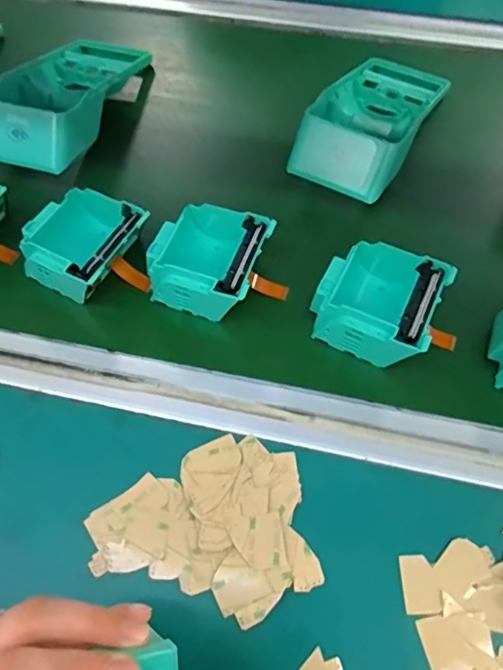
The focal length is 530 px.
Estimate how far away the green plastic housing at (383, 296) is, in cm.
36.9
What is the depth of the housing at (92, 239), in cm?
39.7
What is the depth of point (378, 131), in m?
0.427
